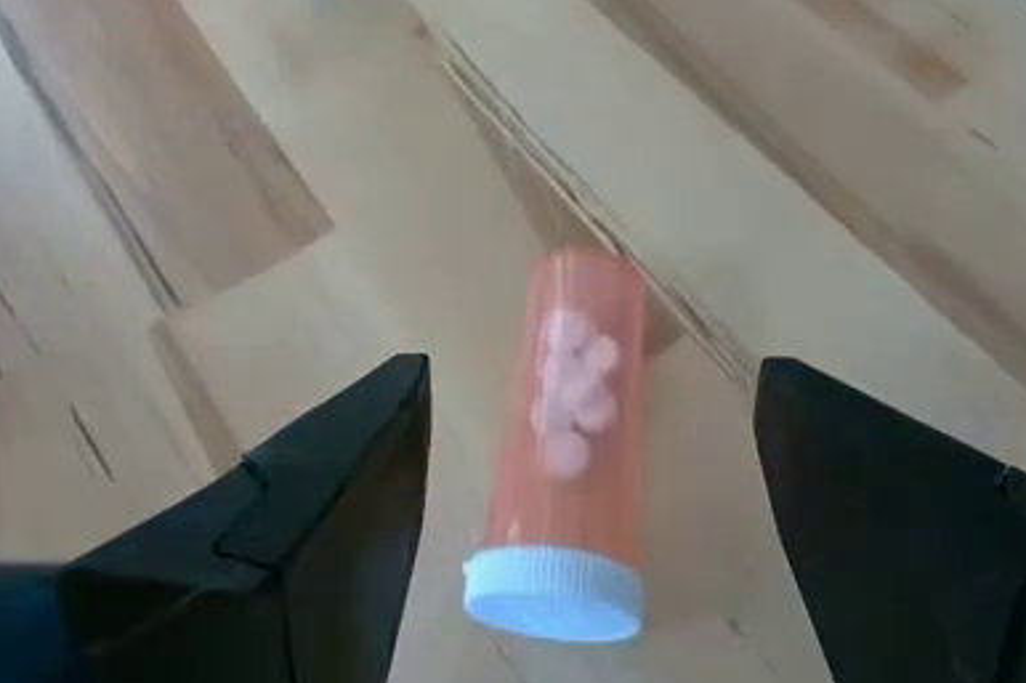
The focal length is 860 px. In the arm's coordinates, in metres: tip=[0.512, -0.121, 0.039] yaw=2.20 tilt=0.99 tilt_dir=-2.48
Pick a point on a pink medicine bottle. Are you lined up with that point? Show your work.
Pink medicine bottle: pixel (554, 570)
Where the gripper would land if lowered straight down: (609, 488)
Offset right in the image ≈ -0.009 m
Offset up in the image ≈ -0.013 m
Image right, in the arm's axes = (cos(yaw), sin(yaw)) = (cos(2.20), sin(2.20)) = (-0.589, 0.808)
Image up, in the arm's axes = (-sin(yaw), cos(yaw)) = (-0.808, -0.589)
Move = offset right · image right + offset up · image up = -0.009 · (-0.589, 0.808) + (-0.013) · (-0.808, -0.589) = (0.016, 0.000) m
Target = tip + move = (0.512, -0.121) + (0.016, 0.000) = (0.528, -0.121) m
Distance to move = √(0.016² + 0.000²) = 0.016 m
Lined up (within 0.02 m)? 0.016 < 0.02, so yes
